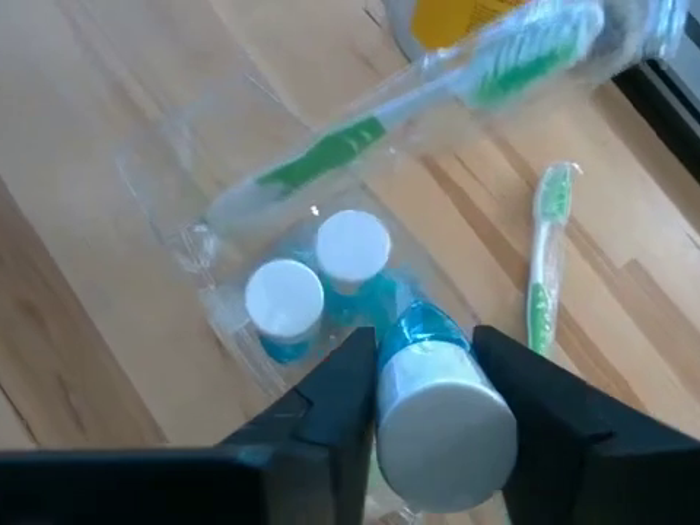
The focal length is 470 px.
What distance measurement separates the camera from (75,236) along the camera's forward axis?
22.7 centimetres

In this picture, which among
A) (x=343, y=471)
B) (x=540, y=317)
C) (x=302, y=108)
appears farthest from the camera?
(x=302, y=108)

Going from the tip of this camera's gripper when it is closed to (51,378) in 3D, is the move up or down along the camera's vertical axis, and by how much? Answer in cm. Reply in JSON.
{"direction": "down", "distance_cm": 3.2}

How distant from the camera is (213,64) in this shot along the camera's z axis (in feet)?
0.84

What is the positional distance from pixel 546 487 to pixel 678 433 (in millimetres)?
20

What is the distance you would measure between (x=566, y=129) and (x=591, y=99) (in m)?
0.03

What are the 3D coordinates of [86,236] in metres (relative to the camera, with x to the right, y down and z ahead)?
(-0.122, -0.012, 0.228)

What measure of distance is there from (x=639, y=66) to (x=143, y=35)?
0.924 feet

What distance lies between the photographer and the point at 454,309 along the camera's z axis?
233mm

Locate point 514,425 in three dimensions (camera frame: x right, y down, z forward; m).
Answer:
(0.025, 0.025, 0.070)

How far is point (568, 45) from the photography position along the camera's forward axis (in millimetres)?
90

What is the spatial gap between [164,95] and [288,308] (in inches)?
6.77

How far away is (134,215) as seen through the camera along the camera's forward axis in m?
0.23

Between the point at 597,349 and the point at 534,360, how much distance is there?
180 mm

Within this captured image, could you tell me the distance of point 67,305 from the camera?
22.0 centimetres

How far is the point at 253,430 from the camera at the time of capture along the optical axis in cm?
6.2

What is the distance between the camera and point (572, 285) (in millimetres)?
241

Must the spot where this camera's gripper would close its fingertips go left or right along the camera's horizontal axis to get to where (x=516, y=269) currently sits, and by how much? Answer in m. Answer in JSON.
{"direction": "right", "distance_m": 0.069}

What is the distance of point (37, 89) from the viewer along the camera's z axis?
243 millimetres

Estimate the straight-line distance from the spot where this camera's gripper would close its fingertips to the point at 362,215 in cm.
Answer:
4.8

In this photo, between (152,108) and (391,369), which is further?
(152,108)

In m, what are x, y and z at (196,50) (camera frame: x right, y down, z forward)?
(-0.082, -0.113, 0.256)

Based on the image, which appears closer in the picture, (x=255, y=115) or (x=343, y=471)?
(x=343, y=471)

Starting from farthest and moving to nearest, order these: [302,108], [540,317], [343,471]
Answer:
[302,108] → [540,317] → [343,471]

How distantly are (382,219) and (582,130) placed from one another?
0.13 metres

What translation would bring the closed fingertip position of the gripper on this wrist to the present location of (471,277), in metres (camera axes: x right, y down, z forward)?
(0.044, -0.010, 0.130)
